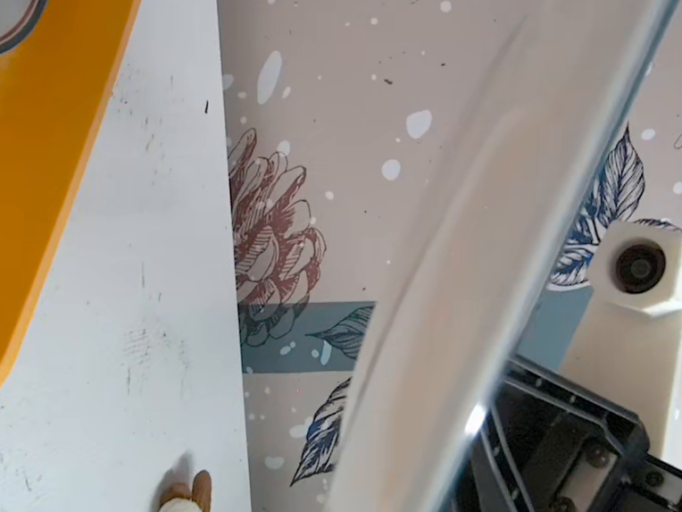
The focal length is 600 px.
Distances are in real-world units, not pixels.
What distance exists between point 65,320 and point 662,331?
360mm

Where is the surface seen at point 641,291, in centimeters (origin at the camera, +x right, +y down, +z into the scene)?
(11.7, 1.3, 24.4)

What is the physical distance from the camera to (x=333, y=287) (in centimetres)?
77.3

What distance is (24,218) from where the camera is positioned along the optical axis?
300mm

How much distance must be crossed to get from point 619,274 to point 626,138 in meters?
0.50

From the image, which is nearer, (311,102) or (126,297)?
(126,297)

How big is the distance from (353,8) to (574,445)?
2.132 feet

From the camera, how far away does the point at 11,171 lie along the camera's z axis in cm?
31.9

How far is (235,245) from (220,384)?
19.6 cm

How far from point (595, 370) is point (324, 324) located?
54.2 cm

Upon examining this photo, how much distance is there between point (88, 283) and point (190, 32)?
1.042 ft

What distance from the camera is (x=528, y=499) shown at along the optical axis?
0.671ft

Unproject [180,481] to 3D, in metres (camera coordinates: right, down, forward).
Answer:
(-0.154, 0.200, 0.567)

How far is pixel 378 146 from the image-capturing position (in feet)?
2.47

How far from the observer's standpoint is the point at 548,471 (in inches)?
8.40

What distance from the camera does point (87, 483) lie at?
425 millimetres

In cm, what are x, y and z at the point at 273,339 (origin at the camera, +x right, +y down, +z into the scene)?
(-9.2, 10.3, 79.6)

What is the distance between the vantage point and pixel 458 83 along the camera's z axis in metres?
0.73

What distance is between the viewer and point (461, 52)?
0.73 metres
